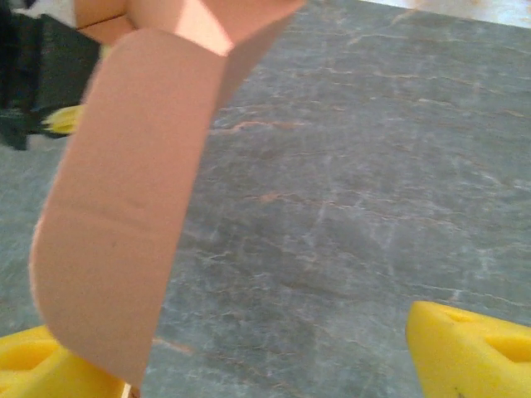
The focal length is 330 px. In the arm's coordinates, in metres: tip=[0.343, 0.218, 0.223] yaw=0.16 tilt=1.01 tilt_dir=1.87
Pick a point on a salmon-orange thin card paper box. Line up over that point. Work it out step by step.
Salmon-orange thin card paper box: pixel (108, 232)
Where the gripper would land: (323, 363)
Error right in the image ≈ -0.019 m
Error up in the image ≈ 0.007 m
Image right, in the arm's axes = (cos(yaw), sin(yaw)) = (cos(0.16), sin(0.16)) = (0.987, 0.159)
Image up, in the arm's axes = (-sin(yaw), cos(yaw)) = (-0.159, 0.987)
Move = error right × image right + error up × image up = -0.019 × (0.987, 0.159) + 0.007 × (-0.159, 0.987) = (-0.020, 0.004) m
Target = tip + move = (0.343, 0.218) + (-0.020, 0.004) = (0.323, 0.222) m
Length of the move = √((-0.020)² + 0.004²) = 0.02040 m
Lined up before the move (within 0.02 m)? 0.02040 ≥ 0.02, so no
